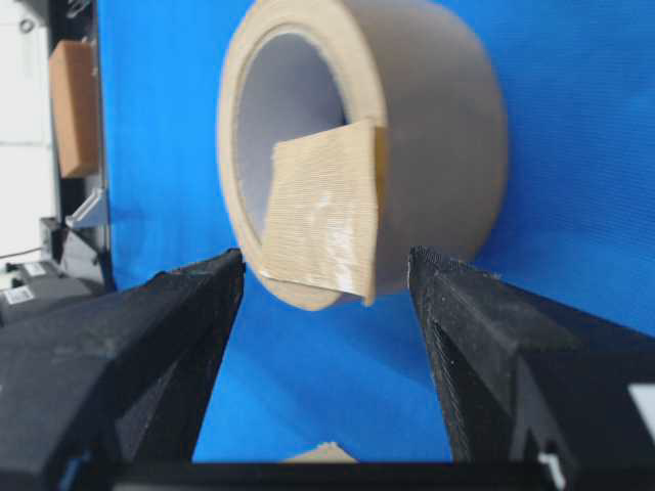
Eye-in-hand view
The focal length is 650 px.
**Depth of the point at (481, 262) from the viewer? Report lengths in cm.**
Looks like 21.6 centimetres.

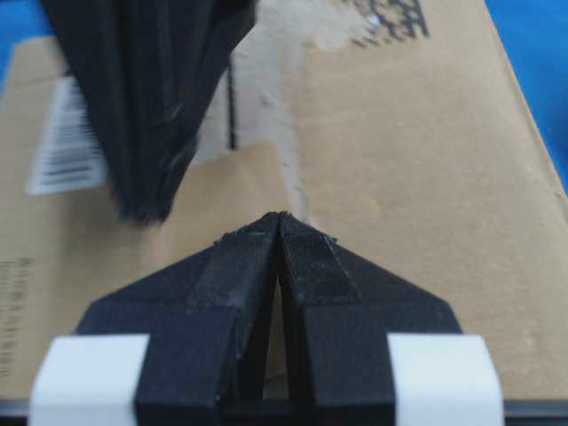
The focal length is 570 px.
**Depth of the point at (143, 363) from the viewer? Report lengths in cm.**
Looks like 6.5 centimetres.

